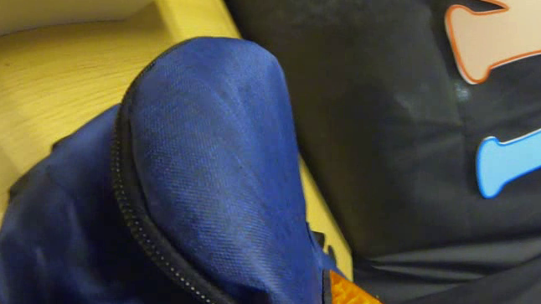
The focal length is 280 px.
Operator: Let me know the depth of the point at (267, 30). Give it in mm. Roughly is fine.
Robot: 399
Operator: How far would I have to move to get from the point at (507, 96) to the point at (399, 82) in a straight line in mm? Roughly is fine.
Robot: 207
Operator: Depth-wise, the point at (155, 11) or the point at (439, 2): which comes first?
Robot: point at (155, 11)
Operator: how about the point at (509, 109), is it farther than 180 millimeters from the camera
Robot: yes
